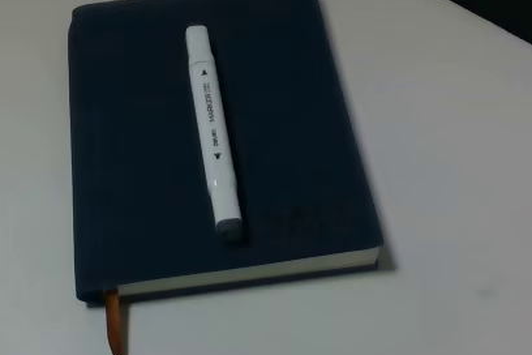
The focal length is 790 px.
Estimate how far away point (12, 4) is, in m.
0.539
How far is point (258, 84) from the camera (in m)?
0.456
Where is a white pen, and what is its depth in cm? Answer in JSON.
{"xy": [214, 141], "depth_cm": 41.8}
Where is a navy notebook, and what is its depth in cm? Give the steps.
Position in the image: (147, 242)
Endpoints: (72, 160), (348, 117)
Apparent size = √((348 - 72)² + (160 - 117)²) = 279 px
Physical size ≈ 15.5 cm
Depth = focal length × physical size / apparent size = 790 × 15.5 / 279 = 43.9 cm
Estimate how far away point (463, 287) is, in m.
0.398
